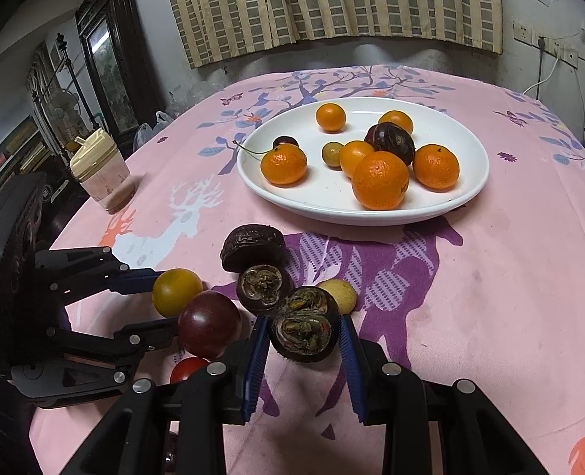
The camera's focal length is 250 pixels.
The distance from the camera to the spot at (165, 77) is 1.250 m.
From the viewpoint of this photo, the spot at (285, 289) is 0.157 m away.
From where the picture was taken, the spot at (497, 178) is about 0.194 m away.
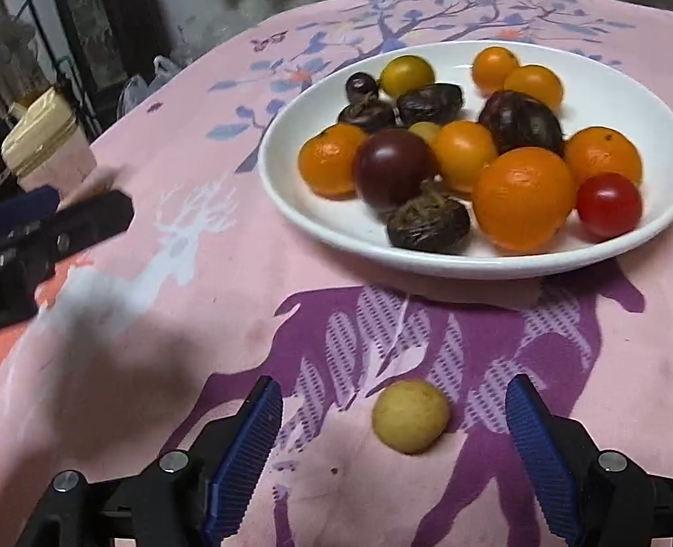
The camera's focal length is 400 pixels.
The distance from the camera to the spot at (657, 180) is 0.155 m.
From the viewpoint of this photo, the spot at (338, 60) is 0.400 m away.
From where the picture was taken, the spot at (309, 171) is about 0.211 m away.
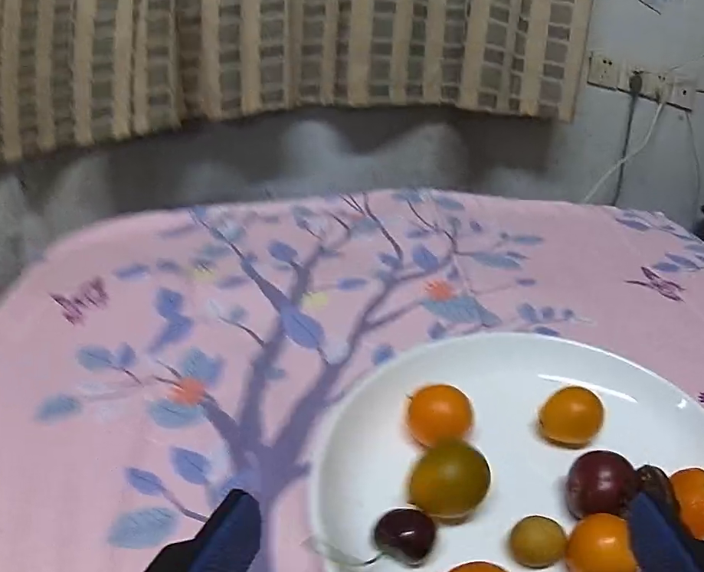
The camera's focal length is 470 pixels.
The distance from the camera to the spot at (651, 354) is 0.337 m.
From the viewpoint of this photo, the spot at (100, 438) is 0.273 m away.
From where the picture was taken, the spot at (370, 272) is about 0.444 m away.
